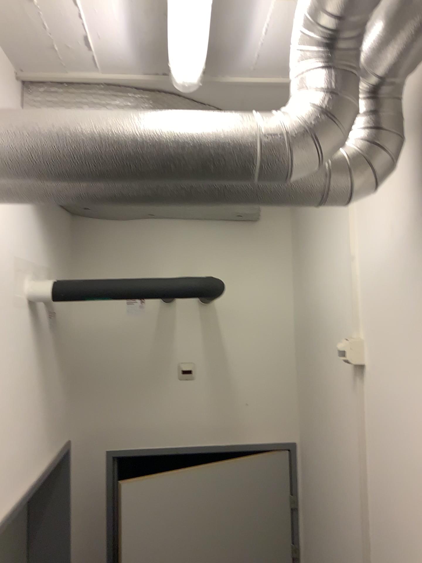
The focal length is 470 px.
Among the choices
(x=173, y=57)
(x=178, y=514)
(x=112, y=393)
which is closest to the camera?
(x=173, y=57)

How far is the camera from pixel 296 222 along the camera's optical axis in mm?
2408

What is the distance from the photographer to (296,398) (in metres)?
2.48

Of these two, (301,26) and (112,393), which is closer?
(301,26)

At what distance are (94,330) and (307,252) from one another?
3.79 ft

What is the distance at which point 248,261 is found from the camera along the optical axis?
8.45ft

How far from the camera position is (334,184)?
44.1 inches

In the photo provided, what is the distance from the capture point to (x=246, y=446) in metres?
2.40

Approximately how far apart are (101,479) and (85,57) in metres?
1.96

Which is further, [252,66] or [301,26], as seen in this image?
[252,66]

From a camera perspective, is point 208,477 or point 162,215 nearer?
point 208,477

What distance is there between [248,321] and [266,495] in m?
0.89

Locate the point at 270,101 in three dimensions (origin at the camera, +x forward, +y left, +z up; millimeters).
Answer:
(1859, -239, 692)

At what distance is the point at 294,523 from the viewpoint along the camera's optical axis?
245 cm

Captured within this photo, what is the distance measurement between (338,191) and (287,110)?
27 cm

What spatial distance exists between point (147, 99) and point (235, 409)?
1.61 metres

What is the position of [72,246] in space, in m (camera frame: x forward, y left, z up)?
(2.44, 0.72, 0.15)

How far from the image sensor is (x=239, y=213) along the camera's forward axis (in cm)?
257

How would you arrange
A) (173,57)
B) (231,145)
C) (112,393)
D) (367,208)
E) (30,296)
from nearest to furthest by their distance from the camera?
(231,145), (173,57), (367,208), (30,296), (112,393)

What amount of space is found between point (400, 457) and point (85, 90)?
5.28ft

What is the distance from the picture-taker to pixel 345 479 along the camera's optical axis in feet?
5.72

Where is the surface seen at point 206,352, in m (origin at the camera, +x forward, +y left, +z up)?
(2.51, 0.02, -0.41)

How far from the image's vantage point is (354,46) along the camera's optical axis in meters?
0.94
